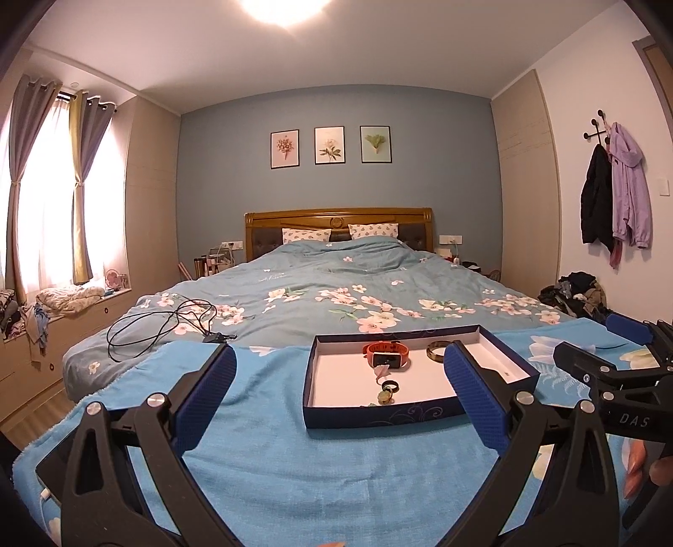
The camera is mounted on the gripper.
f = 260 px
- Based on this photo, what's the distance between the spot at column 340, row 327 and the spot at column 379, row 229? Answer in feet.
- The distance from the spot at column 340, row 327 to the spot at column 379, row 229 is 5.5 feet.
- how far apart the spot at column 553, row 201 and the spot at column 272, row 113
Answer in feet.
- The 3D distance between the spot at column 553, row 201 and the spot at column 272, row 113 comes to 9.1 feet.
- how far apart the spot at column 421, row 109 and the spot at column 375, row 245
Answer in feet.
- As the crow flies, the spot at column 421, row 109 to the spot at column 375, row 245 is 5.2 feet.
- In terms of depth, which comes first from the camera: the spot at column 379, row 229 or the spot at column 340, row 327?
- For the spot at column 379, row 229 versus the spot at column 340, row 327, closer to the camera is the spot at column 340, row 327.
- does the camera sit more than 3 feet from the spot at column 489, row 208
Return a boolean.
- True
